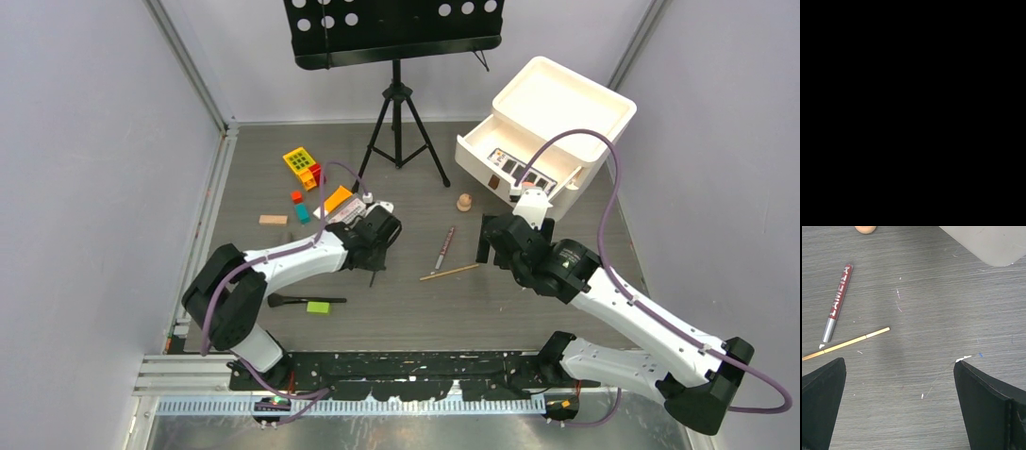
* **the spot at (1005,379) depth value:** 13 in
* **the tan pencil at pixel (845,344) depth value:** 13 in
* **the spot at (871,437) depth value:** 13 in
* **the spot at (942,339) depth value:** 13 in
